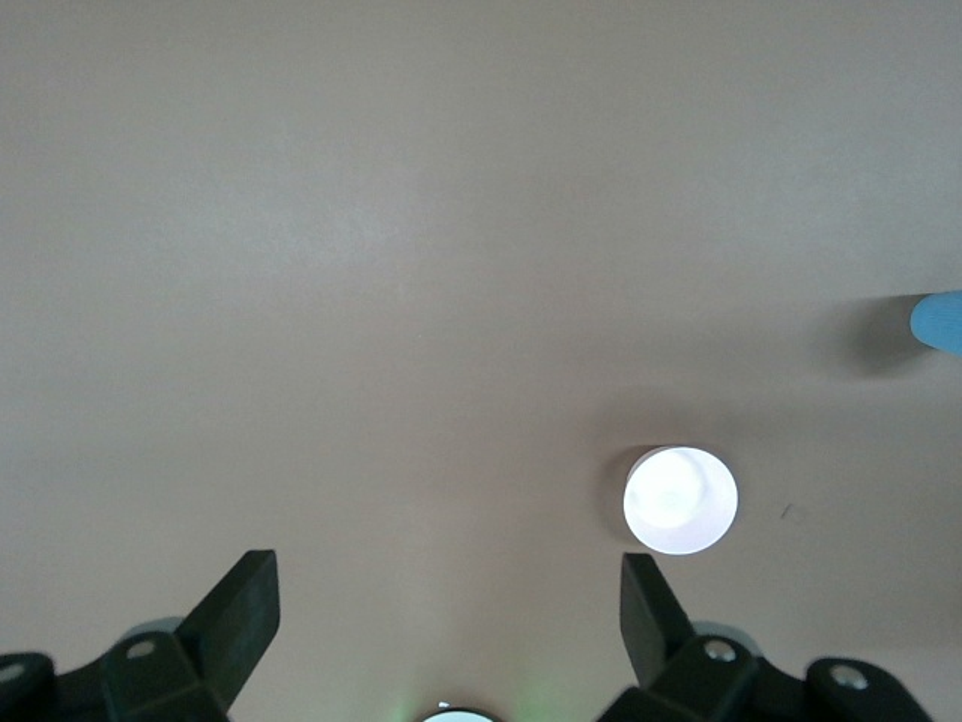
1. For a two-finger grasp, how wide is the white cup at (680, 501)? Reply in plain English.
In reality, the white cup at (680, 501) is 12 centimetres wide.
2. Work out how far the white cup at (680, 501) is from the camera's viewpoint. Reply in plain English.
The depth of the white cup at (680, 501) is 65 centimetres.
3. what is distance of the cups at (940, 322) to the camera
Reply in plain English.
The cups at (940, 322) lies at roughly 55 centimetres from the camera.
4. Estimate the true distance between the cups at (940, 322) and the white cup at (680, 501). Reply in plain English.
Taking depth into account, the cups at (940, 322) and the white cup at (680, 501) are 31 centimetres apart.
